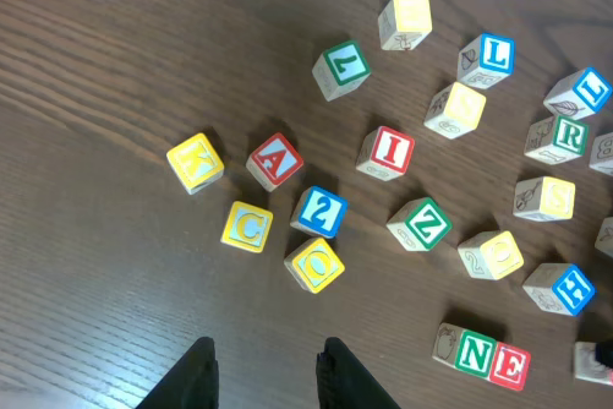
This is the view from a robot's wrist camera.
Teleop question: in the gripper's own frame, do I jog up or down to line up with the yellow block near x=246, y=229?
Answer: down
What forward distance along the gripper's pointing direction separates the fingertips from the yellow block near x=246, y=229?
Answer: 17.5 centimetres
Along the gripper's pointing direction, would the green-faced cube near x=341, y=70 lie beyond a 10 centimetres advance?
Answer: yep
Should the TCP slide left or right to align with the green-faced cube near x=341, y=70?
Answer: right
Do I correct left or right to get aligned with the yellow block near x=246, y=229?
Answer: left
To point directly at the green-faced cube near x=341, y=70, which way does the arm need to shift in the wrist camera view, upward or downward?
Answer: up
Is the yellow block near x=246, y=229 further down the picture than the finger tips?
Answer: nope
